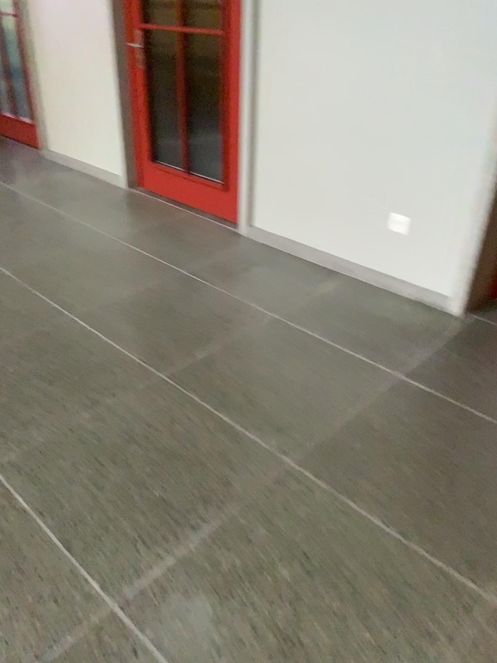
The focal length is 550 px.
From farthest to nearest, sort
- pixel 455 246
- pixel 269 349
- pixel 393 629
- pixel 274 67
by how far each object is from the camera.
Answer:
pixel 274 67, pixel 455 246, pixel 269 349, pixel 393 629

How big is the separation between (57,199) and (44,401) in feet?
7.88

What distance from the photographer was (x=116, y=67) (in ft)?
12.7

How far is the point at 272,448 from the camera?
1863mm

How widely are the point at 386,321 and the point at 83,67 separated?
3140mm

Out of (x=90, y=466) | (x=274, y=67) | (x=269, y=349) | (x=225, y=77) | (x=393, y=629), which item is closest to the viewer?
(x=393, y=629)

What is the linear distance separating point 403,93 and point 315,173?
25.5 inches

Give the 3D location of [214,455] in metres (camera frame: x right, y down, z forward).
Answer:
(-0.11, 0.44, 1.83)

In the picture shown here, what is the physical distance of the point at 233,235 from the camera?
3.50m

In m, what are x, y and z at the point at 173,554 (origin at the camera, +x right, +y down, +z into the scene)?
(-0.20, 0.63, 1.50)

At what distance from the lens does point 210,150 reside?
420cm

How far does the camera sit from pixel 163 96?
3979mm

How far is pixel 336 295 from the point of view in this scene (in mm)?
2838

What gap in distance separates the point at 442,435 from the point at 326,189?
1.55 m

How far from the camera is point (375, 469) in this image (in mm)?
1791

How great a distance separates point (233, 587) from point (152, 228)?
2599 millimetres

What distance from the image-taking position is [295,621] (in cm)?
134

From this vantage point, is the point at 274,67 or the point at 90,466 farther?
the point at 274,67

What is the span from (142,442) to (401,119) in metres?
1.85

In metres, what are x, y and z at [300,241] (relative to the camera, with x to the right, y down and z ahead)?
(0.31, -0.49, 3.21)

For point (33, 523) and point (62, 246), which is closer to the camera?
point (33, 523)

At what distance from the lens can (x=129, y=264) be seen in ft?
10.1

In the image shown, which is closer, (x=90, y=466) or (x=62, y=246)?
(x=90, y=466)
